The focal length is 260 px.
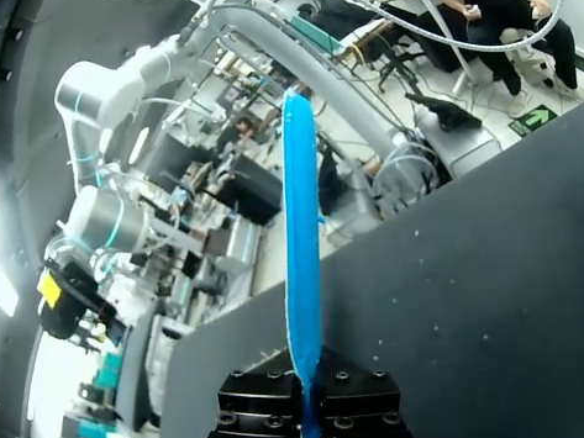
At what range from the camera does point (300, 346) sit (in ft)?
0.263

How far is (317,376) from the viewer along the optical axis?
7.7 cm

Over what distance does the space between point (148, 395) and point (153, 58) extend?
4.256ft

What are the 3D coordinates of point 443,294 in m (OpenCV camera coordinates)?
(0.113, 0.053, 0.165)

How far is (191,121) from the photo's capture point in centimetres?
485.4

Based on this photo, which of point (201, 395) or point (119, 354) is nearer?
point (201, 395)

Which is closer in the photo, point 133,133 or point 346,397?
point 346,397

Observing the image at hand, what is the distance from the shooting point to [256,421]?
0.202 feet

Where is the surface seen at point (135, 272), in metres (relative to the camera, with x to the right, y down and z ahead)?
(-2.272, 0.681, 3.224)

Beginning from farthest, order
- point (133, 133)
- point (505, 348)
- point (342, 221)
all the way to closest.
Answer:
point (133, 133) → point (342, 221) → point (505, 348)

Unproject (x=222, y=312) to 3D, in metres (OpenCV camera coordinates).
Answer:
(-0.573, 0.748, 1.979)

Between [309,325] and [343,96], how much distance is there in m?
0.868

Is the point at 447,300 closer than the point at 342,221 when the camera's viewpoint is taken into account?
Yes

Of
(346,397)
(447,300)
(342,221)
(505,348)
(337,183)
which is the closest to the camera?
(346,397)

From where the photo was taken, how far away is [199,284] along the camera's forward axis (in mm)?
2228

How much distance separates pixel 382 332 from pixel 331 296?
77 mm

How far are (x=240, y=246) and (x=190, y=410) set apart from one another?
168.7 cm

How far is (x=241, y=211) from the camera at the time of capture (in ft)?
7.443

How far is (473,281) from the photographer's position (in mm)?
150

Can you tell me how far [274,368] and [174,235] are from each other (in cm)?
215.6

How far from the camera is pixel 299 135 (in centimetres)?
8.5

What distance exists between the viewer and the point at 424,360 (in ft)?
0.483

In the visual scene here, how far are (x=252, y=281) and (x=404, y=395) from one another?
1.865m
